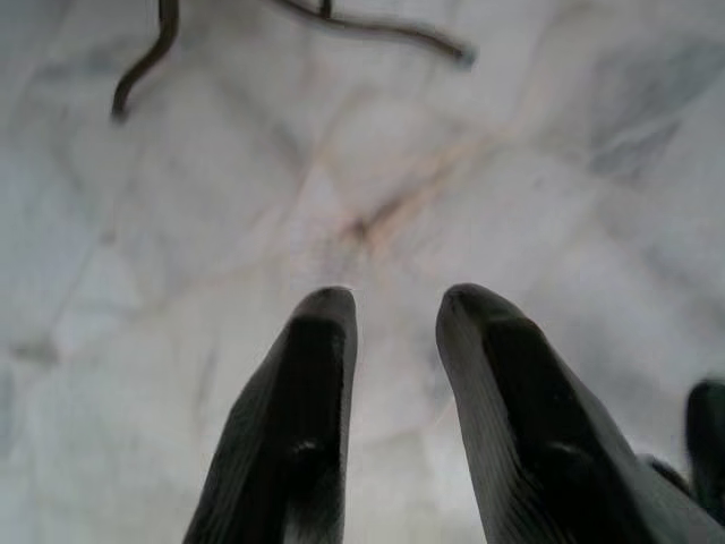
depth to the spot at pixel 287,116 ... 81.8cm
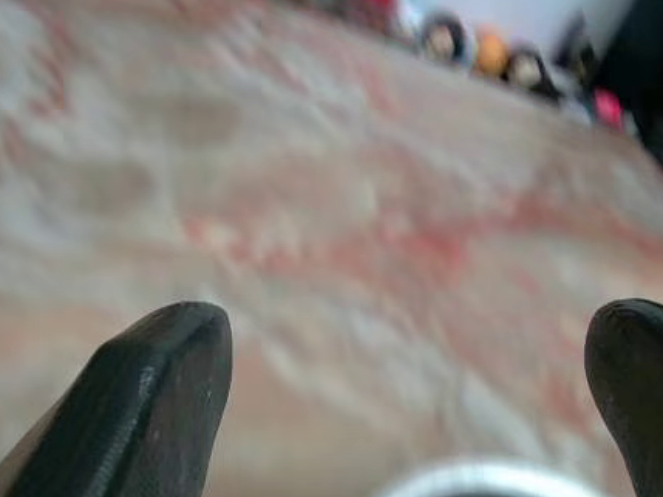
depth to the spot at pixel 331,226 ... 36.0cm
